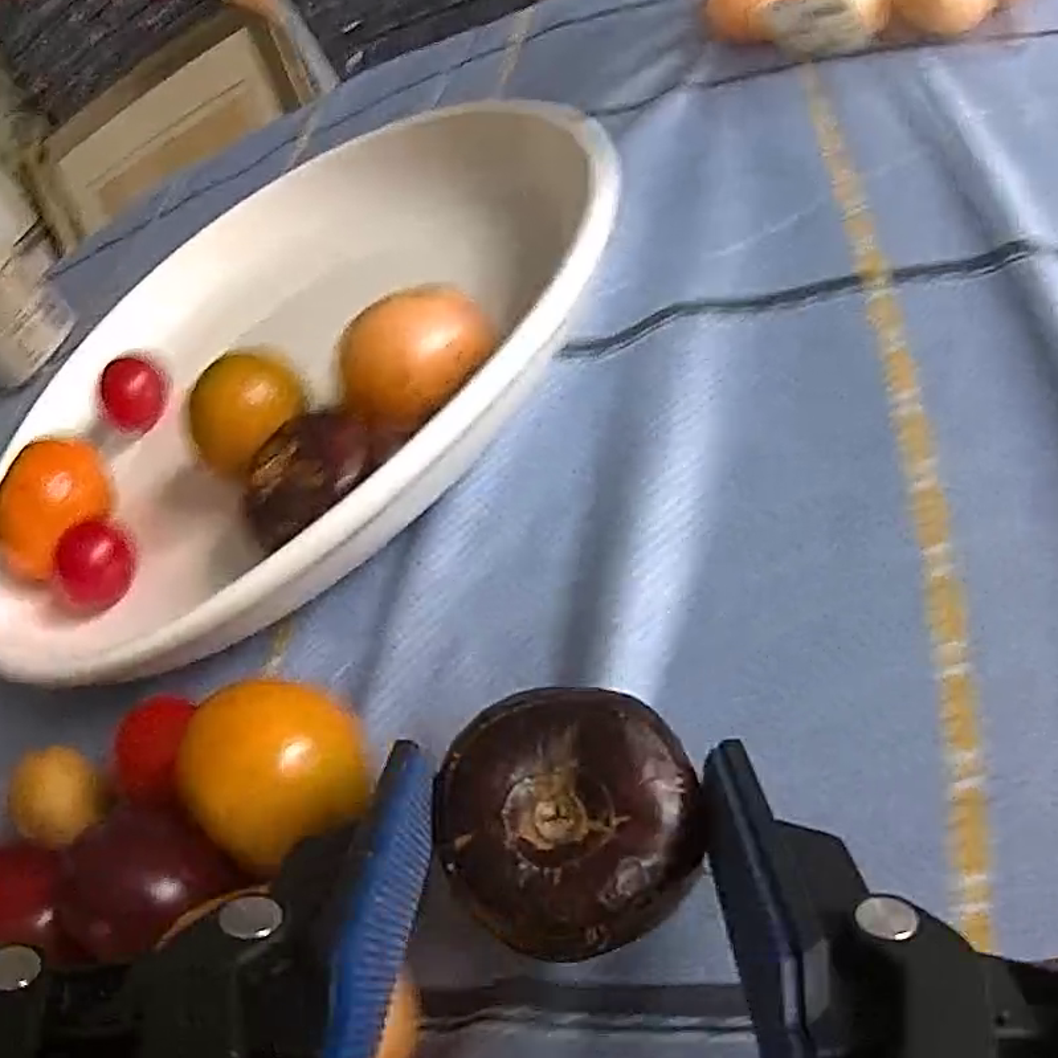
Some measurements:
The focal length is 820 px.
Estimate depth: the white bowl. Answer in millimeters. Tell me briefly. About 266 mm.
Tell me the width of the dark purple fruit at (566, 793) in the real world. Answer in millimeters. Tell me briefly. 37 mm, roughly.
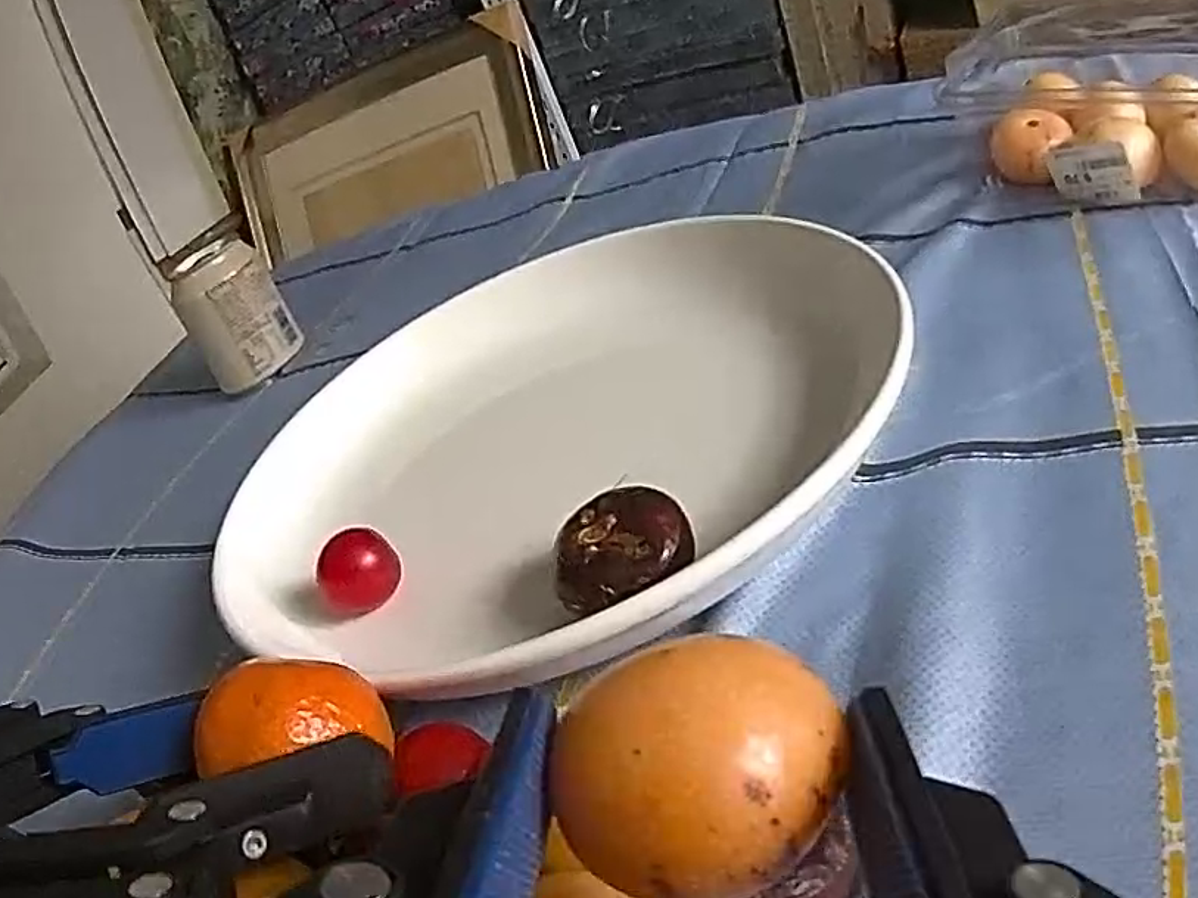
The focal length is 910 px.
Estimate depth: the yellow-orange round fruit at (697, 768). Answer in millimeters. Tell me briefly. About 103 mm.
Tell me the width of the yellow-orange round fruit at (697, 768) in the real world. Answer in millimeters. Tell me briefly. 34 mm, roughly.
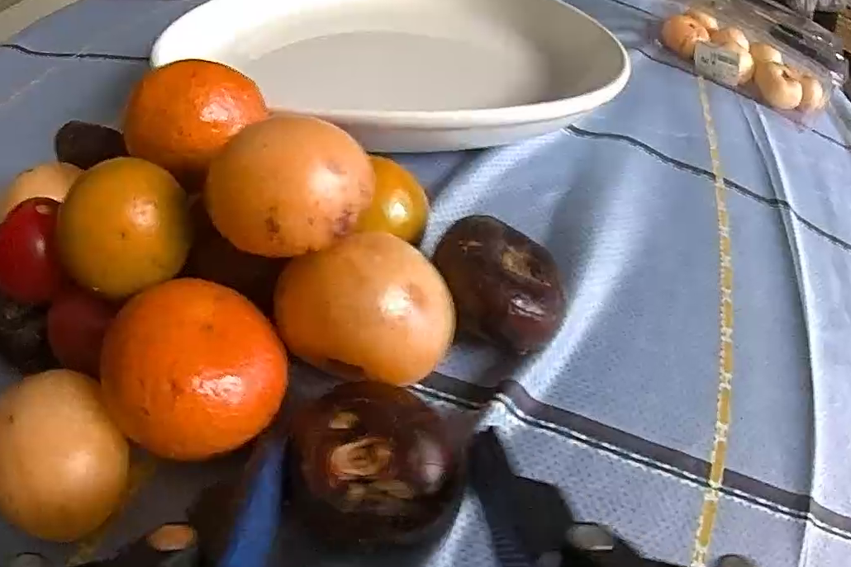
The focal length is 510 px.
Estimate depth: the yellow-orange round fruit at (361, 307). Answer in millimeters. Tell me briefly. About 111 mm.
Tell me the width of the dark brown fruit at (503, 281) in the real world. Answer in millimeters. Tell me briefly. 40 mm, roughly.
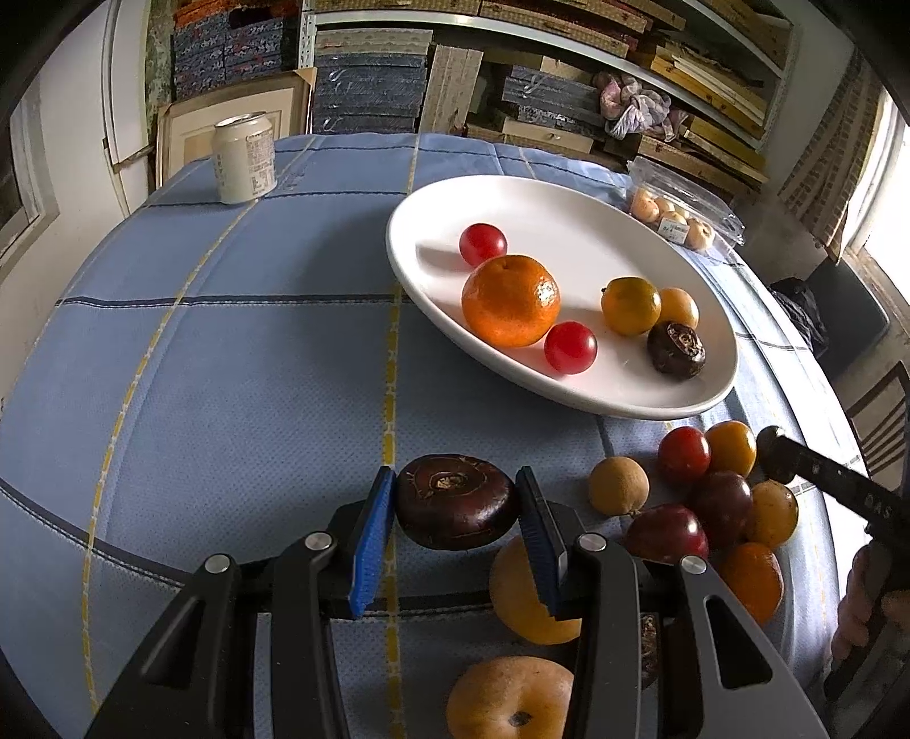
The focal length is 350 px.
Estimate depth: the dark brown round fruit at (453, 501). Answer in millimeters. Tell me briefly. About 99 mm.
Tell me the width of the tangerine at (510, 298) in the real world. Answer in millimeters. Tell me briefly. 47 mm, roughly.
